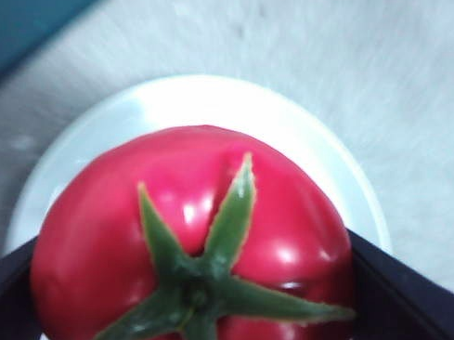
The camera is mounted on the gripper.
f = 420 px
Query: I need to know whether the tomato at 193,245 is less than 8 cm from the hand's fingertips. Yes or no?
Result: Yes.
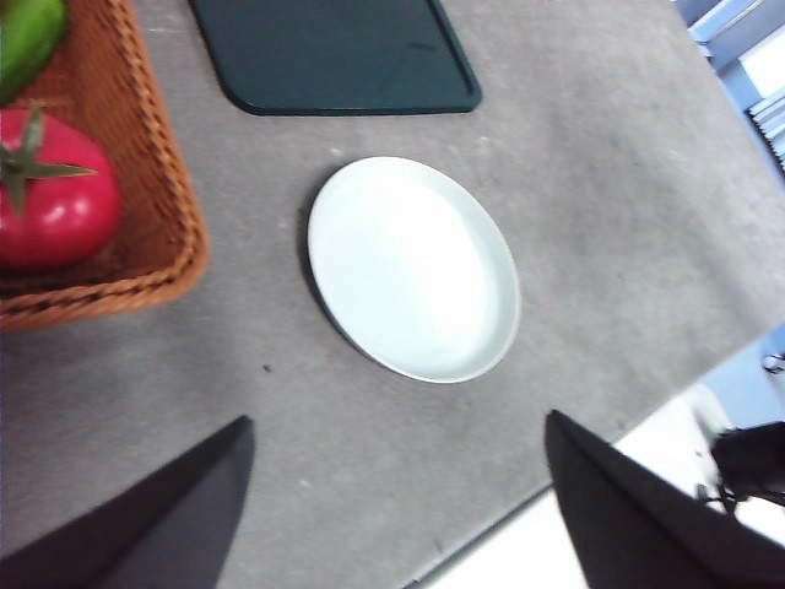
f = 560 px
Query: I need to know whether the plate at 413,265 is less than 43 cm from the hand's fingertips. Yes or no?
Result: Yes.
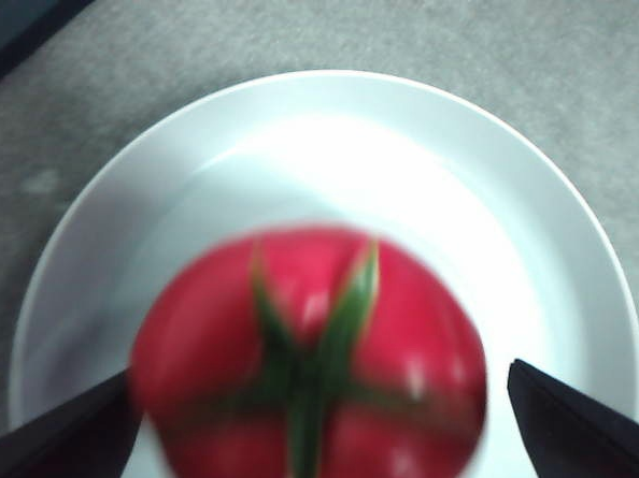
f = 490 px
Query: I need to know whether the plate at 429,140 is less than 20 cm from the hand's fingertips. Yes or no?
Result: Yes.
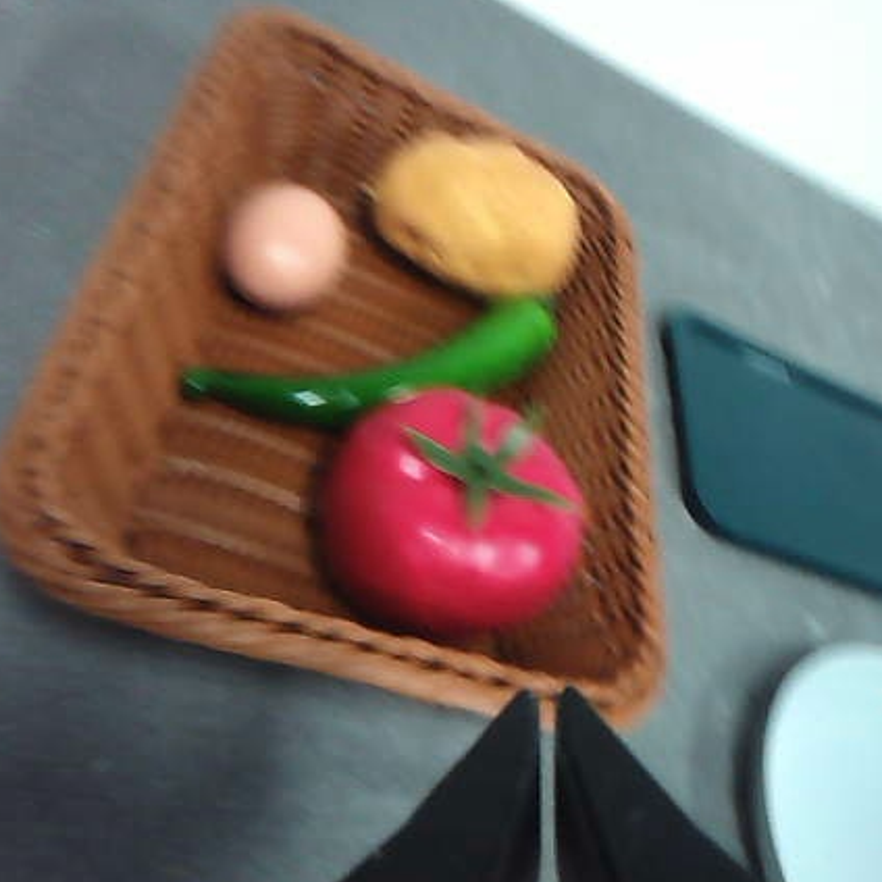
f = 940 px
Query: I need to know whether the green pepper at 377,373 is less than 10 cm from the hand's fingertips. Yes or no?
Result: No.
